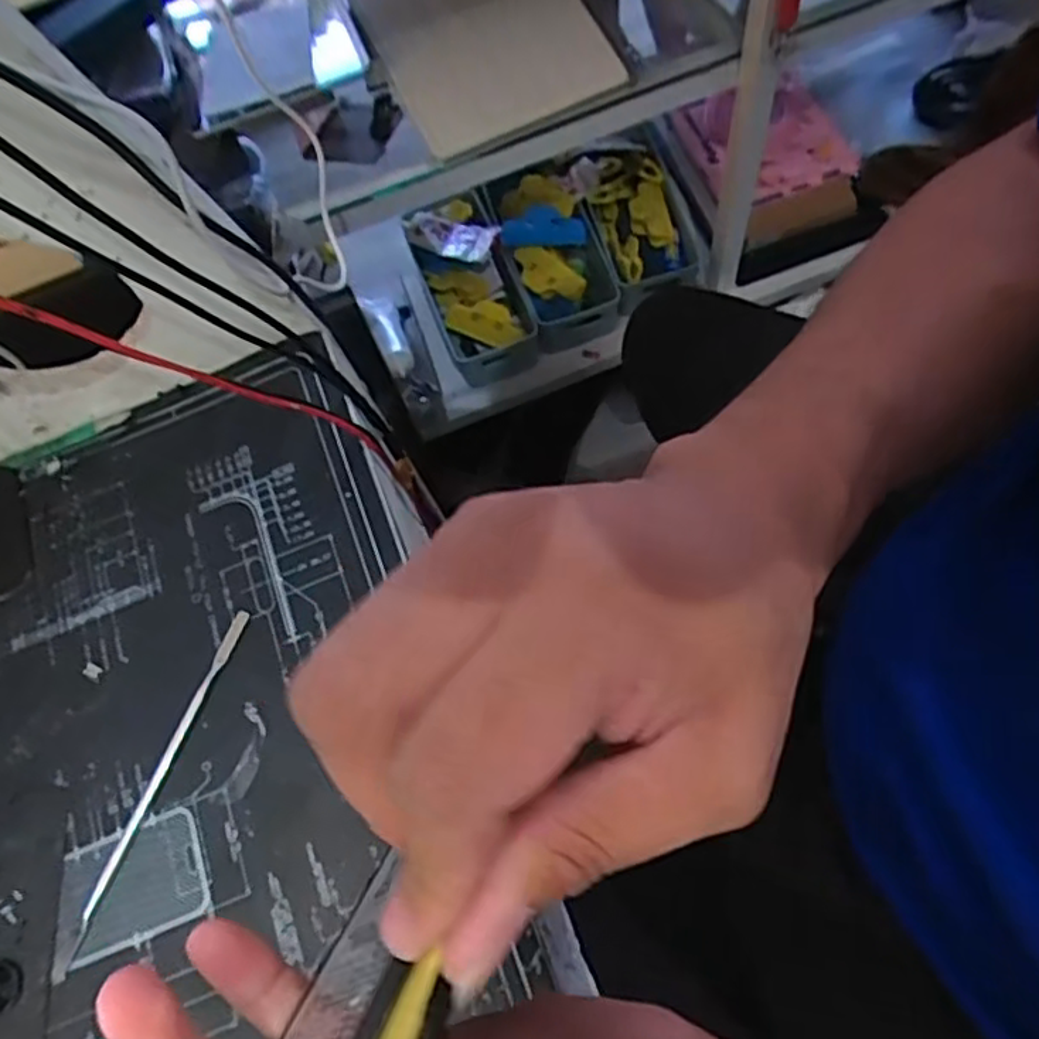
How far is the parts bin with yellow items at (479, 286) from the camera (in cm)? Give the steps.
Opposite edges: (436, 209), (502, 379)
Real size ≈ 22.3 cm
Size in the image = √((502 − 436)² + (379 − 209)²) = 182 px
Focal length ≈ 790 px
Depth = focal length × real size ÷ size in the image = 790 × 22.3 ÷ 182 = 96.8 cm
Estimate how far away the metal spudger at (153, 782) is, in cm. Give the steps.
Opposite edges: (245, 611), (55, 979)
Real size ≈ 18.8 cm
Size in the image = √((245 − 55)² + (979 − 611)²) = 414 px
Depth = focal length × real size ÷ size in the image = 790 × 18.8 ÷ 414 = 35.9 cm
